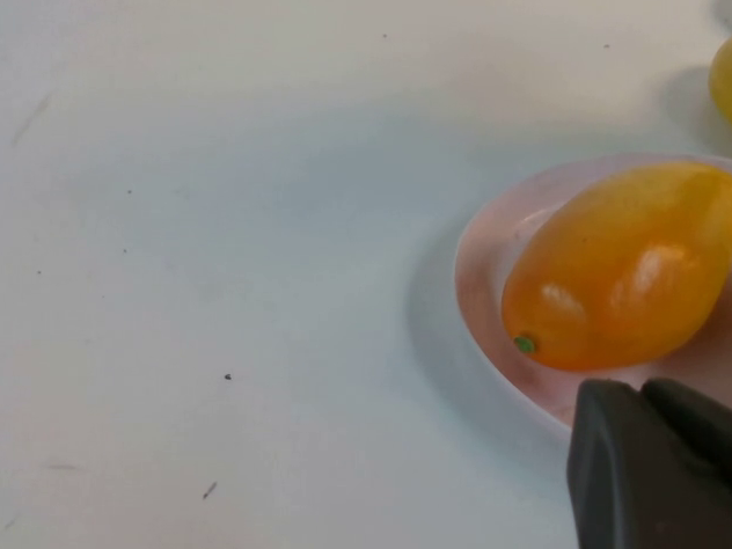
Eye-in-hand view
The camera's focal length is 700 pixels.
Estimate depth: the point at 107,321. 31.8 cm
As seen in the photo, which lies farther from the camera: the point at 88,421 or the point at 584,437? The point at 88,421
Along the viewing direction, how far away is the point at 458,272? 30.6 cm
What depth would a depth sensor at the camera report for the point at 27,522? 24.5 cm
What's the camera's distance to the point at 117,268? 34.5 cm
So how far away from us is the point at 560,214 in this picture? 28.4 cm
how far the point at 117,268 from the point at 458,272 16.7 cm
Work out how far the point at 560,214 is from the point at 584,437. 18.8 cm
